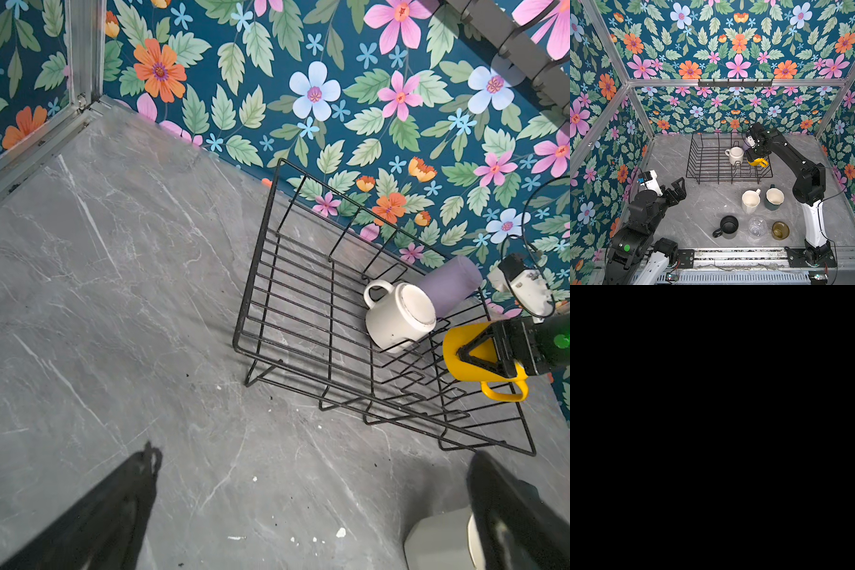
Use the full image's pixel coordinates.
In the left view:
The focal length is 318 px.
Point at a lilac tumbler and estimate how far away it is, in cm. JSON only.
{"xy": [451, 283], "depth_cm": 54.7}
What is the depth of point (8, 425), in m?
0.28
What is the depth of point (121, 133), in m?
0.52
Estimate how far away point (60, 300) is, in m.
0.35
